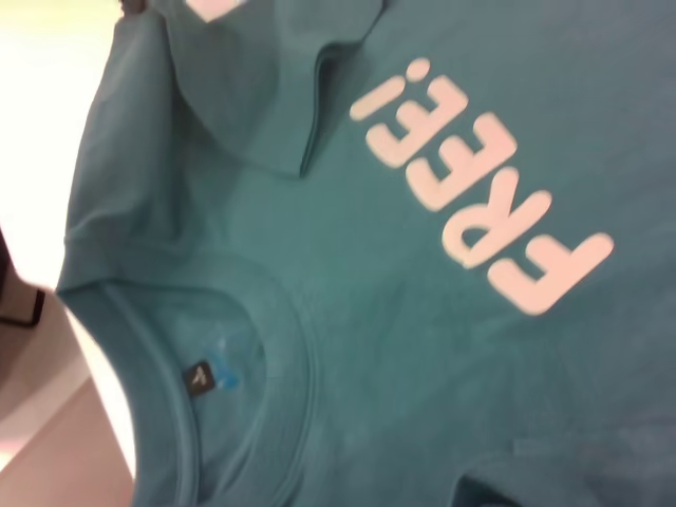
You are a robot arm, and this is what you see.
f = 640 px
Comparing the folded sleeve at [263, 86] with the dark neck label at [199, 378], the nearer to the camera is the dark neck label.
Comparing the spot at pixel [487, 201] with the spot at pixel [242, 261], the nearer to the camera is the spot at pixel [487, 201].
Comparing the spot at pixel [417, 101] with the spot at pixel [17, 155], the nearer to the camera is the spot at pixel [417, 101].
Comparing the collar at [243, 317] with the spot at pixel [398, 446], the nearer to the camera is the spot at pixel [398, 446].
